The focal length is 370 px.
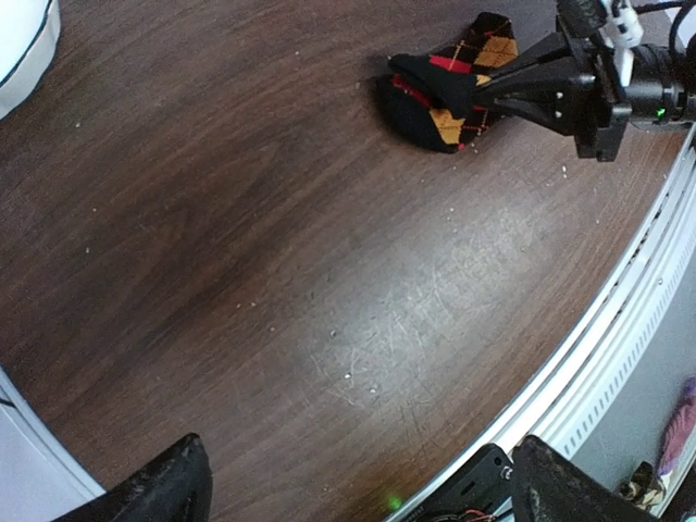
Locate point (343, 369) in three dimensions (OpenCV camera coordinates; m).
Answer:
(-0.010, 0.065, 0.240)

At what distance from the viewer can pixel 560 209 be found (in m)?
0.30

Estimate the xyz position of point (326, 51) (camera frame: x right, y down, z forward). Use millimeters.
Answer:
(-22, -161, 234)

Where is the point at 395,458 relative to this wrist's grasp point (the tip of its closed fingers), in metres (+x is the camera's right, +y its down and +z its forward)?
(0.028, 0.088, 0.160)

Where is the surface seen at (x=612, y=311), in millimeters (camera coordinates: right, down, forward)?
(277, 43, 330)

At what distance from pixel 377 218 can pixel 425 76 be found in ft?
0.34

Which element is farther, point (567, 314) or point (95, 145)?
point (567, 314)

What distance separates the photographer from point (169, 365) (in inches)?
8.09

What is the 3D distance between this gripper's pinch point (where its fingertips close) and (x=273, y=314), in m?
0.15

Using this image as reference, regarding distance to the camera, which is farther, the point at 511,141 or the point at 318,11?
the point at 511,141

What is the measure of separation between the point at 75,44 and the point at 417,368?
35.1 centimetres

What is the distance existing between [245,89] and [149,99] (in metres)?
0.07

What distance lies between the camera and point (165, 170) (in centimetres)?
20.3

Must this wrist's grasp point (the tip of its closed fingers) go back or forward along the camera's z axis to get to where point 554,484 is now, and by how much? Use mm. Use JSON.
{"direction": "back", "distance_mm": 25}

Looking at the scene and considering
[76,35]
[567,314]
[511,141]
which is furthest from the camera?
[567,314]

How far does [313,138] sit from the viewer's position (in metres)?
0.23

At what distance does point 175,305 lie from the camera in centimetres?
20.7

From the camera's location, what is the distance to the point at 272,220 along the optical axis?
0.23 metres

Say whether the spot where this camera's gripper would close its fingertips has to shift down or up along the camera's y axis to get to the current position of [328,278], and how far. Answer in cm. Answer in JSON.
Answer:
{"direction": "up", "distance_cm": 4.9}

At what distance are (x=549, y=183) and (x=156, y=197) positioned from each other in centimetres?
31.9

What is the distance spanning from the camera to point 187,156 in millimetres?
208

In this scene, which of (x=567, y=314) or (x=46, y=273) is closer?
(x=46, y=273)

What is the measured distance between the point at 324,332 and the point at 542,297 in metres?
0.19

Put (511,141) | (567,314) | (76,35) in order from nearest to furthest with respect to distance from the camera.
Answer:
(76,35)
(511,141)
(567,314)

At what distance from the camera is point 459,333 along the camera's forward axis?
267 mm

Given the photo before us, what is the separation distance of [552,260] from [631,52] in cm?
19.4

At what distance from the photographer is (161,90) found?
0.20 meters
